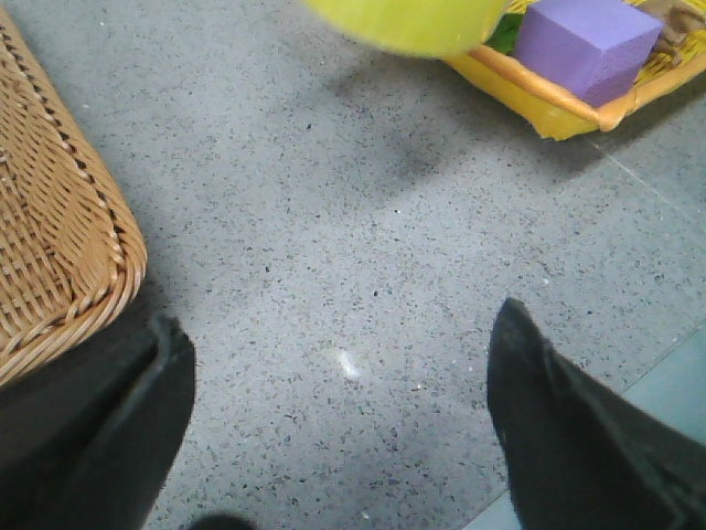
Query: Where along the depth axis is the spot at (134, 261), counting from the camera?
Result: 22.3 cm or so.
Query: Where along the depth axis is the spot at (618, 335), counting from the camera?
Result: 28.5 cm or so.
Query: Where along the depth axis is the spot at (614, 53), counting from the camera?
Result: 31.5 cm or so.
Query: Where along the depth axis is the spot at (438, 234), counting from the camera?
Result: 31.9 cm or so.
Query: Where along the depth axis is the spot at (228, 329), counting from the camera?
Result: 27.9 cm or so.
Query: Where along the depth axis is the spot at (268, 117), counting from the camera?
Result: 37.4 cm or so.
